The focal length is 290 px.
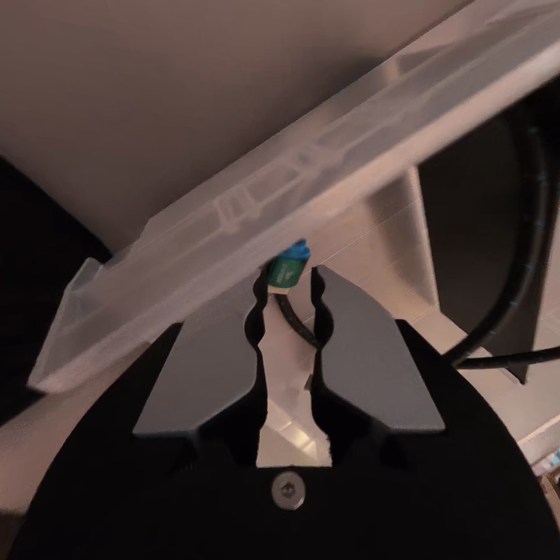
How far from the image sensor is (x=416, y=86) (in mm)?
83

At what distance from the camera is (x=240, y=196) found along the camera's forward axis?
0.086 meters

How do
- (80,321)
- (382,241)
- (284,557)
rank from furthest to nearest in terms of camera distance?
(382,241) → (80,321) → (284,557)

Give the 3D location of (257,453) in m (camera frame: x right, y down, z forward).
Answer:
(-0.020, 0.164, 0.268)

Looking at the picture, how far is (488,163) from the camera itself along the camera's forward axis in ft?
0.364

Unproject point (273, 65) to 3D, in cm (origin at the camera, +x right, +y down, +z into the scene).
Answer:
(-0.2, -8.7, 12.1)

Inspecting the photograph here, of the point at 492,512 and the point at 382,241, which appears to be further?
the point at 382,241

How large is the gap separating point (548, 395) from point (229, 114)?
0.796 ft

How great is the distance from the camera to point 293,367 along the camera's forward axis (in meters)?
0.220

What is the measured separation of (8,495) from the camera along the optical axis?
193 mm

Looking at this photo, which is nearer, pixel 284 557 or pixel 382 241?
pixel 284 557

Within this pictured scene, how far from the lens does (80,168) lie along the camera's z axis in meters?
0.120

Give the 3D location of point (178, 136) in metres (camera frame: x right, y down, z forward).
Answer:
(-0.041, -0.059, 0.124)

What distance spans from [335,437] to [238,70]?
0.135m

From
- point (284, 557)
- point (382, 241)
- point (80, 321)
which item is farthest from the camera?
point (382, 241)

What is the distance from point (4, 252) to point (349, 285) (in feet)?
0.420

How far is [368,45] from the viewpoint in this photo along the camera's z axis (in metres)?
0.127

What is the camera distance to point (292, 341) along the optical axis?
206 mm

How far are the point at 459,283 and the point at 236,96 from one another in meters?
0.166

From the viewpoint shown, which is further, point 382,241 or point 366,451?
point 382,241

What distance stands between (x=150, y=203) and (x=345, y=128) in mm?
89

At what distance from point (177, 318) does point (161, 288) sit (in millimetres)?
11

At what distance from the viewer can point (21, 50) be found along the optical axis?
9.9 centimetres
